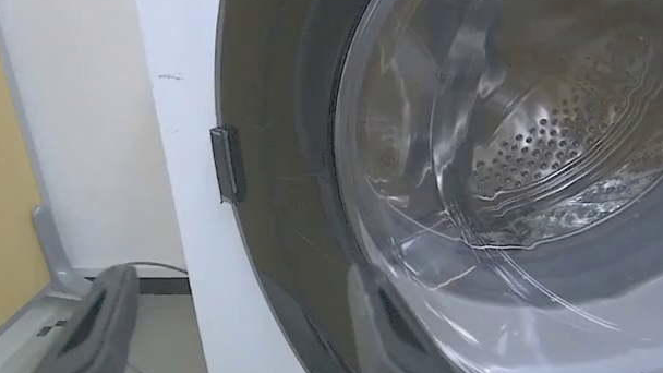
Prompt: What distance separates the spot at (298,224) from the camera?
Options: 216 millimeters | 433 millimeters
Response: 433 millimeters

Prompt: How much distance separates the camera from the spot at (591,133)?
Options: 925 millimeters | 457 millimeters | 1872 millimeters | 226 millimeters
Response: 457 millimeters

Prompt: what is distance of the spot at (505,237) to the camera
Options: 291 millimeters | 490 millimeters
Response: 490 millimeters

